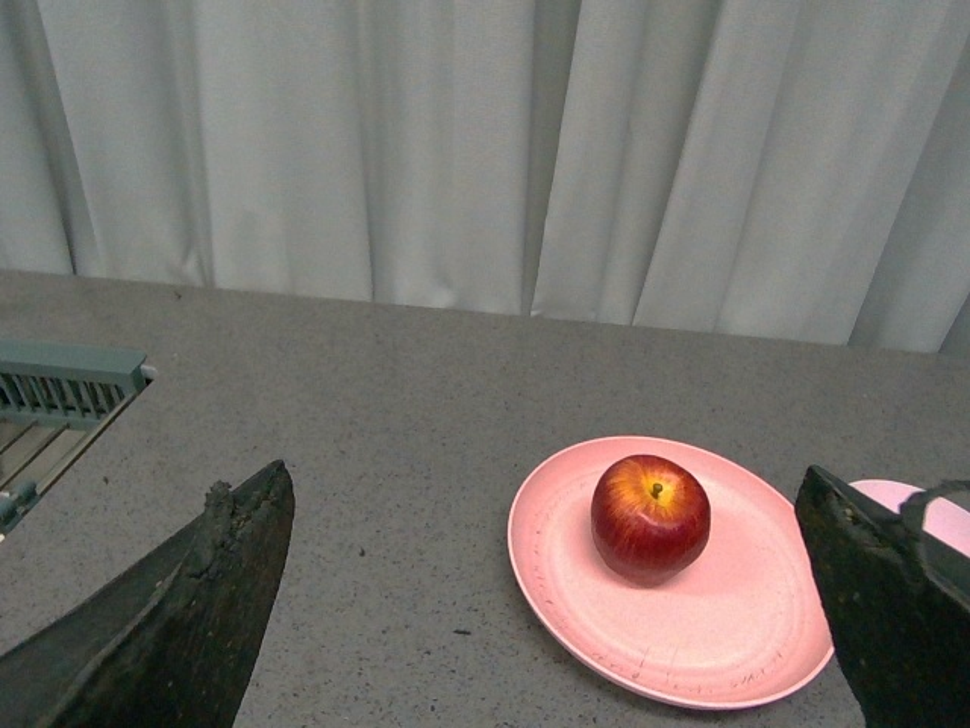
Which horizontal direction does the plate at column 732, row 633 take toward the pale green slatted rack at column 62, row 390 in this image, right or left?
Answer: left
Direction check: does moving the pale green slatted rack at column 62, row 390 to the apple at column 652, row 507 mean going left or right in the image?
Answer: right
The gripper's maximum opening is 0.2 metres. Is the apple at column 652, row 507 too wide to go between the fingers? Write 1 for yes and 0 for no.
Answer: 0
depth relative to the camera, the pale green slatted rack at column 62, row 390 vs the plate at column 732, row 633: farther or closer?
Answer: farther
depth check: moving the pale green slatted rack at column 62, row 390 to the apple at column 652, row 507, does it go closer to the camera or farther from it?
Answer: closer
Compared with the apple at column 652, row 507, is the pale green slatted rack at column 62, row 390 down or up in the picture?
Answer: up
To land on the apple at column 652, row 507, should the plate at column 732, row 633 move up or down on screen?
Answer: up
